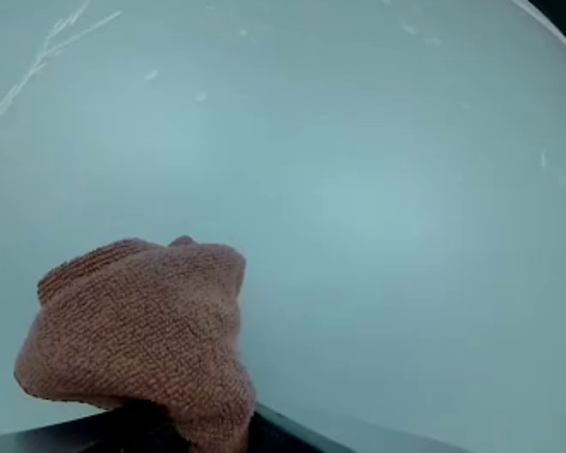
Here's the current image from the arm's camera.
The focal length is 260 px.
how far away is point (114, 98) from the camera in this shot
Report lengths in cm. Estimated at 15.9 centimeters.
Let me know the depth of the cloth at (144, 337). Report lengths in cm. Depth: 6.0 centimeters.
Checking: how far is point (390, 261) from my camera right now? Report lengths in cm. Depth: 14.5 centimeters.
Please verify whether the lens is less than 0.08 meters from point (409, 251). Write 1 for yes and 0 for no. 0
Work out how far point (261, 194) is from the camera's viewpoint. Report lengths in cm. Somewhere near 14.6 centimeters.
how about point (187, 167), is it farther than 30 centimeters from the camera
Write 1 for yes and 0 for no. 0
